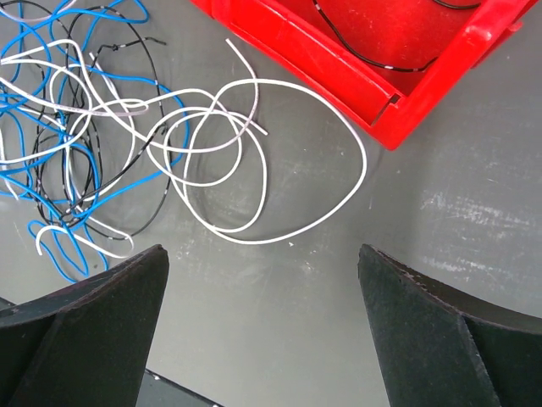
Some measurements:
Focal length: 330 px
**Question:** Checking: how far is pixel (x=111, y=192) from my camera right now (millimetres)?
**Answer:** 254 millimetres

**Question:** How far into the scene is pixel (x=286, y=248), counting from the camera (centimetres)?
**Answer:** 21.1 centimetres

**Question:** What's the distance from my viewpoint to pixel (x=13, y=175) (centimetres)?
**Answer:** 28.8 centimetres

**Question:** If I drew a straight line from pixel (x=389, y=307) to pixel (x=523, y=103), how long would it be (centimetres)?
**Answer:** 12.9 centimetres

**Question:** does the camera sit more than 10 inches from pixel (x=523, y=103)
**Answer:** no

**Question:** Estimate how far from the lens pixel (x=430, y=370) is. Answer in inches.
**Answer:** 3.3 inches

